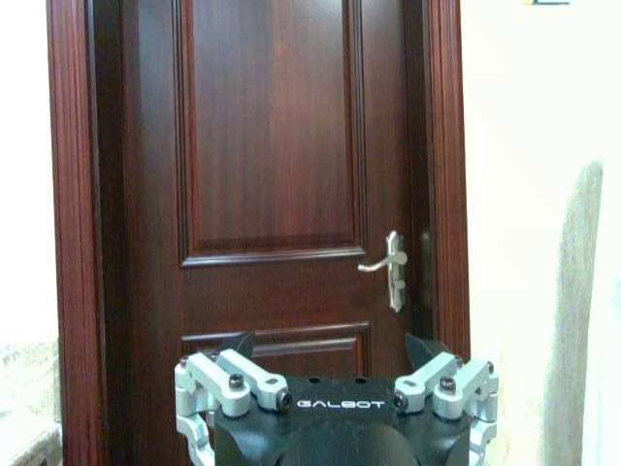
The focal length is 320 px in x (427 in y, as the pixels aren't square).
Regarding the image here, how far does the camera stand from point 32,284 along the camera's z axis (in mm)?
602

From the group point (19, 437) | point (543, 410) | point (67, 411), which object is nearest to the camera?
point (19, 437)

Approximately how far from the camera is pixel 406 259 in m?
0.739

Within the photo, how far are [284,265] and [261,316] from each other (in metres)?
0.106

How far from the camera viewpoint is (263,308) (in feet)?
2.449

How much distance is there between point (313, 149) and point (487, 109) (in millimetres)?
393

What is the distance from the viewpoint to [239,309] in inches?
29.16

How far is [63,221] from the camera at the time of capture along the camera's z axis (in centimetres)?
60.1

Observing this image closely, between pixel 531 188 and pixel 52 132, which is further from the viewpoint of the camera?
pixel 531 188

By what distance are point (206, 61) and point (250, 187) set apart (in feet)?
0.792

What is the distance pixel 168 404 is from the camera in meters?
0.713

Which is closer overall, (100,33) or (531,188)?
(100,33)

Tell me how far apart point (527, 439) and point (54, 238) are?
1030 mm

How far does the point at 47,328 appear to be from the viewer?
1.970 feet

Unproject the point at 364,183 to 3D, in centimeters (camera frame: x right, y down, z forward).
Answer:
(11.1, -9.1, 77.4)

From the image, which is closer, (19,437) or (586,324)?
(19,437)

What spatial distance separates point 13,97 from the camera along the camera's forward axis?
60.9 centimetres

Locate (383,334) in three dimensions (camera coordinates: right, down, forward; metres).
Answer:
(0.159, 0.187, 0.776)

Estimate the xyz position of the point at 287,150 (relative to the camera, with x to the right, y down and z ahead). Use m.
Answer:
(-0.074, -0.146, 0.756)

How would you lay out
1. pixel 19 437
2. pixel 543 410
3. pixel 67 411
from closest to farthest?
pixel 19 437 < pixel 67 411 < pixel 543 410

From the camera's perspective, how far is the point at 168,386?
716mm

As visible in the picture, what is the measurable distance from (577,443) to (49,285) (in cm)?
114.2

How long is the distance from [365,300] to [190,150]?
490 mm
